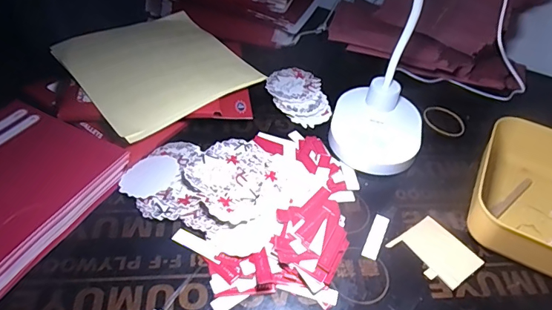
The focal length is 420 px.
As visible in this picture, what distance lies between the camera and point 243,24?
31.71 inches

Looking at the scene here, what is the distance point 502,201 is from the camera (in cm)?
51.7

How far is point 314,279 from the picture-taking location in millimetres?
421

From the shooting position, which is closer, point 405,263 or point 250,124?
point 405,263

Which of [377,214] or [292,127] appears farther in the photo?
[292,127]

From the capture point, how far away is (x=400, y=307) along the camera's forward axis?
1.366 ft

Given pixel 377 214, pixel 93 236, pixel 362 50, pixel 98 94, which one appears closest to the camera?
pixel 93 236

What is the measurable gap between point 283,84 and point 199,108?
14.4 cm

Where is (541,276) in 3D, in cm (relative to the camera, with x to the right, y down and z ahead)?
(28.5, 13.1, 45.2)

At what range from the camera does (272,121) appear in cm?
59.9

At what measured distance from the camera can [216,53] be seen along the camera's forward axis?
0.624 meters

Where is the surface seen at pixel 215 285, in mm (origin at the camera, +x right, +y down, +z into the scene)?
(-60, 129, 415)

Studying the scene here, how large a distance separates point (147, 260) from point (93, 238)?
0.066 metres

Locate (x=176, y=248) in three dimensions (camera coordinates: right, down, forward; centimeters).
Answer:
(-10.4, 9.9, 44.3)

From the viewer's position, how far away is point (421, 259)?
1.495ft

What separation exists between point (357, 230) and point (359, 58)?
362mm

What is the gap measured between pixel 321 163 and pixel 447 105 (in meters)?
0.260

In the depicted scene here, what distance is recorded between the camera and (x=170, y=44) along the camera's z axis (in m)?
0.614

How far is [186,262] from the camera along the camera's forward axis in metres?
0.432

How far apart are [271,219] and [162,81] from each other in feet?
0.808

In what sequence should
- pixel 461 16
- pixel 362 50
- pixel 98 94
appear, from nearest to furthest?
pixel 98 94 → pixel 461 16 → pixel 362 50

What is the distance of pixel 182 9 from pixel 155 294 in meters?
0.506
